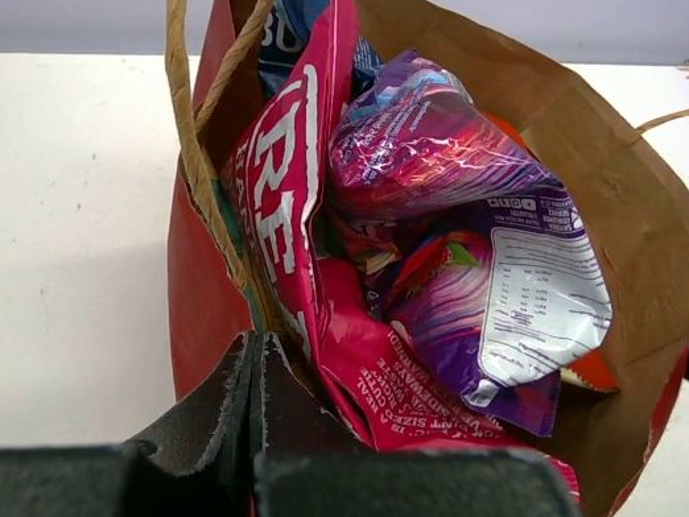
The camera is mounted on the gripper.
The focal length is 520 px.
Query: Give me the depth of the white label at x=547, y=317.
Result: 154 millimeters
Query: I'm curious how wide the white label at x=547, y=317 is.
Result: 36 millimeters
